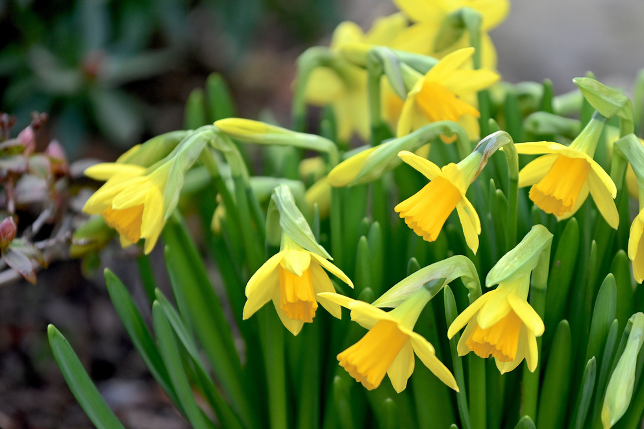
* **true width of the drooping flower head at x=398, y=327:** 4.9 cm
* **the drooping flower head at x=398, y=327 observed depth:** 28.1 cm
